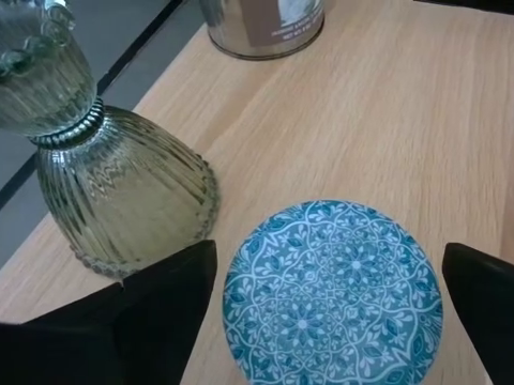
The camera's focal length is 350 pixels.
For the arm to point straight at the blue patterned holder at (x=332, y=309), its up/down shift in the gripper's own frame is 0.2 in down.
